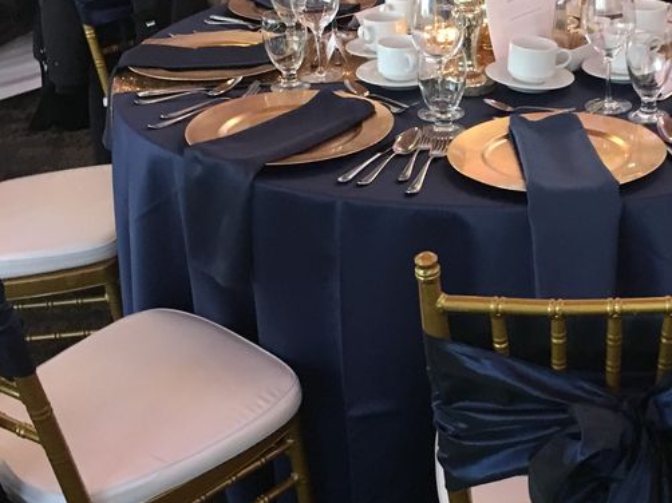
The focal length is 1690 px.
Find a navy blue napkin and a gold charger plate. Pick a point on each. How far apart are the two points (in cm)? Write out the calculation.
Navy blue napkin: pixel (238, 173), depth ≈ 264.6 cm
Gold charger plate: pixel (604, 134), depth ≈ 274.2 cm
Offset in the image plane ≈ 58.2 cm
Depth offset = 274.2 − 264.6 = 9.6 cm
Straight-line distance = √(offset in the image plane² + depth offset²) = √(58.2² + 9.6²) = 59.0 cm
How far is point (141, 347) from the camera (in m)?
2.809
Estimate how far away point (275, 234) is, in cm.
266.9
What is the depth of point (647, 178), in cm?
261.7
